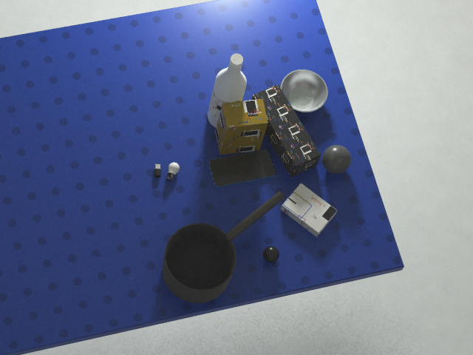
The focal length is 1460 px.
Question: Determine whether the bowl is narrower than 0.24 meters.
Answer: yes

Question: Estimate the true distance between the bowl at (304, 90) and the bottle at (227, 88). Measure in m. Digits only.
Answer: 0.32

